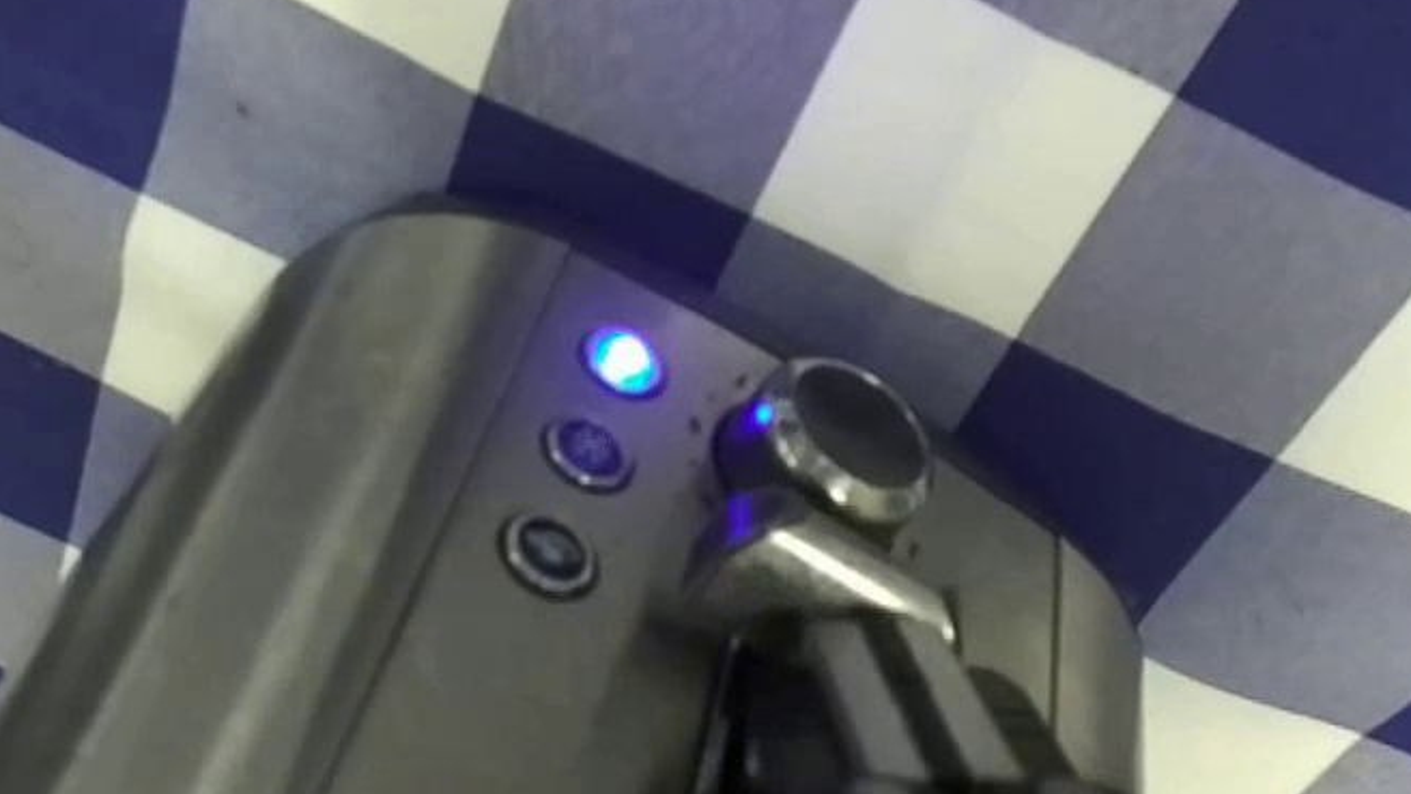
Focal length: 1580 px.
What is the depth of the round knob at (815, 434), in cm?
19.0
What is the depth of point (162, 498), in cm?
17.7
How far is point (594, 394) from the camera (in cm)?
19.0
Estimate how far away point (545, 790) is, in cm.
15.3
